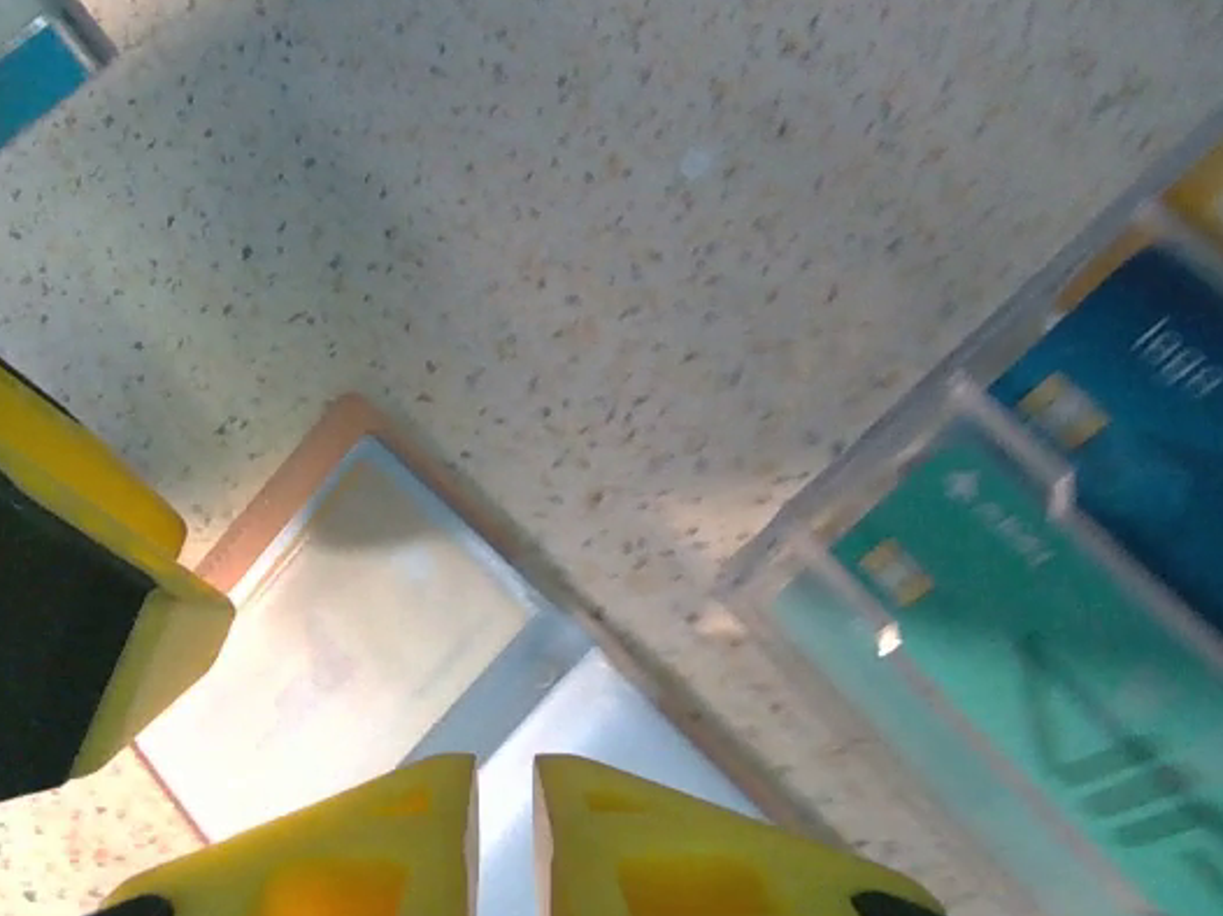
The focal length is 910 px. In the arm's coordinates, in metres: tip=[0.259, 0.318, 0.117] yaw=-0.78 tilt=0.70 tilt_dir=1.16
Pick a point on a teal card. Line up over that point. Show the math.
Teal card: at (1059, 719)
Going straight down, the gripper lands at: (650, 712)
Gap right in the image ≈ 0.069 m
Gap up in the image ≈ 0.002 m
Image right, in the arm's axes = (cos(yaw), sin(yaw)) = (cos(-0.78), sin(-0.78)) = (0.711, -0.703)
Image up, in the arm's axes = (-sin(yaw), cos(yaw)) = (0.703, 0.711)
Move = gap right · image right + gap up · image up = 0.069 · (0.711, -0.703) + 0.002 · (0.703, 0.711) = (0.050, -0.047) m
Goal = tip + move = (0.259, 0.318) + (0.050, -0.047) = (0.309, 0.271) m
Distance to move = √(0.050² + (-0.047)²) = 0.069 m
Already lined up (within 0.02 m)? 0.069 ≥ 0.02, so no
